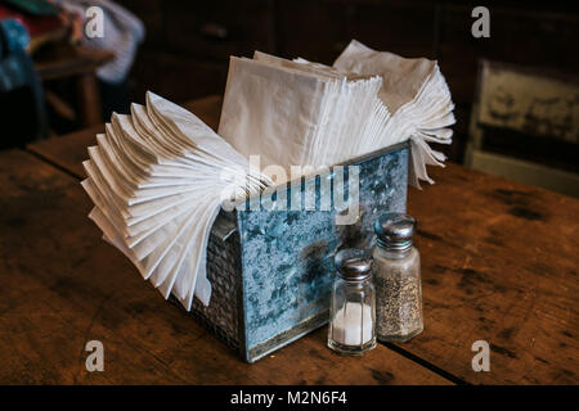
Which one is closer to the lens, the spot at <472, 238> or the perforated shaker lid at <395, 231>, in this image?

The perforated shaker lid at <395, 231>.

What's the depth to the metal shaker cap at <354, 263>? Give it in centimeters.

73.1 cm.

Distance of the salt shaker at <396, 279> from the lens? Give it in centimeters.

76.6 cm.

